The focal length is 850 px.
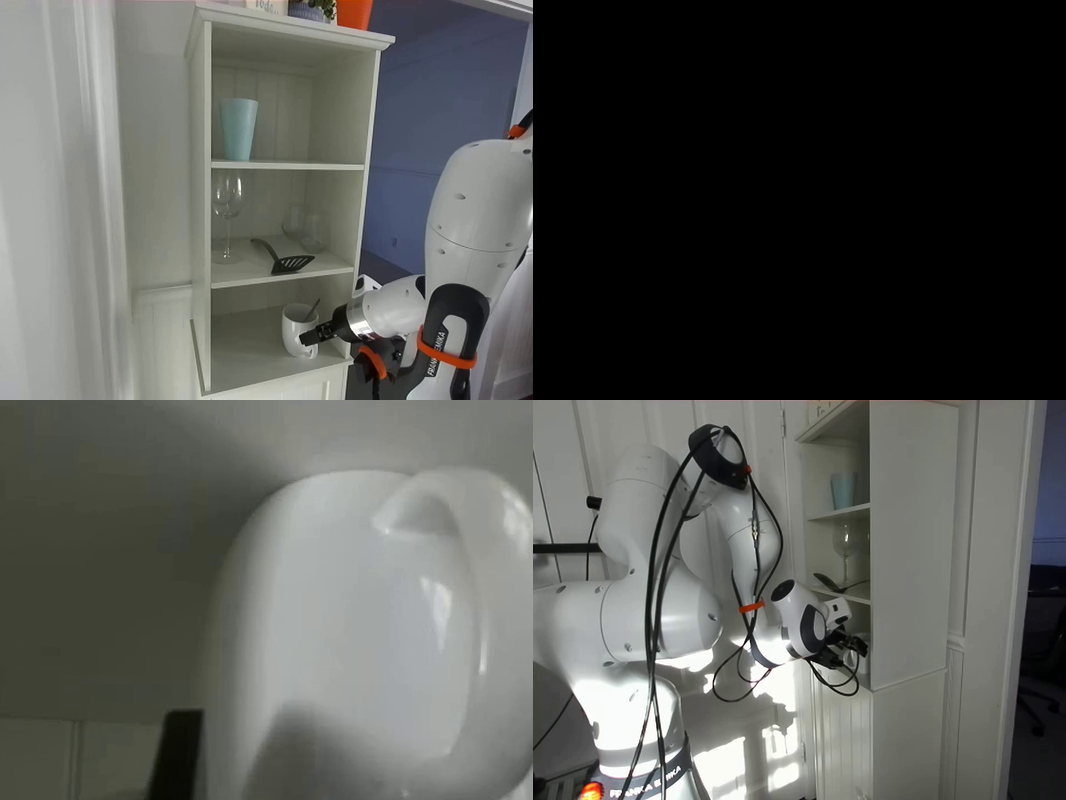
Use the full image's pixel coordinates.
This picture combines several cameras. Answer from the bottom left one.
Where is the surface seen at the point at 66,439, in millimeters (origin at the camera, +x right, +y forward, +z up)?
(-48, 206, 38)

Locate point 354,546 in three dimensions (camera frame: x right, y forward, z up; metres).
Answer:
(0.021, 0.209, 0.013)

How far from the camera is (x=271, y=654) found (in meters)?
0.19

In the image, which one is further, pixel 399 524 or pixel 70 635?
pixel 70 635

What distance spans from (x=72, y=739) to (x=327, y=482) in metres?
0.24

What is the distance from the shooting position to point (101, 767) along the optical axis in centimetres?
41.4

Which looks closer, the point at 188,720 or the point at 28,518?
the point at 188,720

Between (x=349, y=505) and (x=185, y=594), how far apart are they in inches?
3.54

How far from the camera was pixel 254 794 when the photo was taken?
0.585 feet

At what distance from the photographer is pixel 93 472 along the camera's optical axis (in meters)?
0.22

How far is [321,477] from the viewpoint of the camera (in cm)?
22.3

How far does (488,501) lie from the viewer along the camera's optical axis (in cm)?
17.4

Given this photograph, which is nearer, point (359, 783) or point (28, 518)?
point (359, 783)

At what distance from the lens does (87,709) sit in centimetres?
39.9

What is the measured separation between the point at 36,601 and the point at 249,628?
0.12 m

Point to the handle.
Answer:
(515, 661)

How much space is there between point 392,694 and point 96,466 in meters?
0.09

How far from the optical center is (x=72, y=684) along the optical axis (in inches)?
14.47
